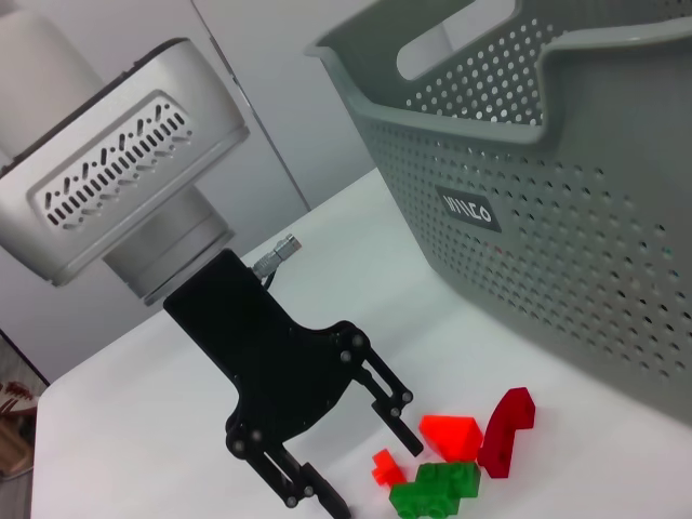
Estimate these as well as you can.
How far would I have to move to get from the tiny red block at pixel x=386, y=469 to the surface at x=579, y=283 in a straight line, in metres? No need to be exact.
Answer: roughly 0.14 metres
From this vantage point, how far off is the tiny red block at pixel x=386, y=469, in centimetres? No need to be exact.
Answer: roughly 36 centimetres
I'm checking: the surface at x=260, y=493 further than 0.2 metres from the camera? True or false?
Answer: true
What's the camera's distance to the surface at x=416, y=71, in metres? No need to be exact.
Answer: roughly 0.80 metres
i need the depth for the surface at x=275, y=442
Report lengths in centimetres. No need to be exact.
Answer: roughly 33 centimetres
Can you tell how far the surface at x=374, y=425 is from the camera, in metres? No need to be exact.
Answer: roughly 0.41 metres
